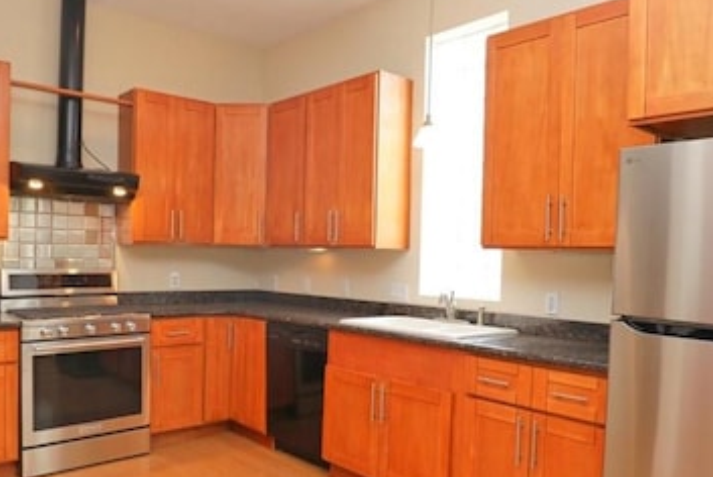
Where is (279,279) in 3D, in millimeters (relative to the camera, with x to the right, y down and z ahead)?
(-637, 350, 5199)

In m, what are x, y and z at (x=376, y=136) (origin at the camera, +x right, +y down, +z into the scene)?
(0.12, -0.62, 3.91)

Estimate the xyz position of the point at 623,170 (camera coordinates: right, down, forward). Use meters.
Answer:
(0.89, -0.22, 2.13)

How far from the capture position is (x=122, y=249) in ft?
15.1

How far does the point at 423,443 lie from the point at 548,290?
1025 mm

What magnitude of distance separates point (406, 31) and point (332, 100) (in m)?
0.65

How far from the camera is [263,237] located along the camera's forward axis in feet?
15.4

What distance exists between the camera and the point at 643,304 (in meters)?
2.05

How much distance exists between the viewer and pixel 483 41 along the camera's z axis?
3.80 meters

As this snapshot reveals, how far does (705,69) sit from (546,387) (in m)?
1.31

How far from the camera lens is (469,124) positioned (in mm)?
3826

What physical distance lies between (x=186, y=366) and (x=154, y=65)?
2.29 meters

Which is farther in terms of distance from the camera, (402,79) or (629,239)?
(402,79)

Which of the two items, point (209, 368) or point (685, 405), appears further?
point (209, 368)

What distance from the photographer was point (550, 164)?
290cm

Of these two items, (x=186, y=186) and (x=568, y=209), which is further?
(x=186, y=186)

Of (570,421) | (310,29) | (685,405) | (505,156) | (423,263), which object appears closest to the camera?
(685,405)

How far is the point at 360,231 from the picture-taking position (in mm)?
3958

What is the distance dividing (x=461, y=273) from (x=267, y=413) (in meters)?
1.58

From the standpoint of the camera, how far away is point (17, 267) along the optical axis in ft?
13.4

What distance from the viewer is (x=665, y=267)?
1996 millimetres

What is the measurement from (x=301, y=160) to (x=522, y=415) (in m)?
2.41

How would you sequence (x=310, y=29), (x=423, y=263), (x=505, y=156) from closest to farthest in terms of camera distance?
(x=505, y=156)
(x=423, y=263)
(x=310, y=29)
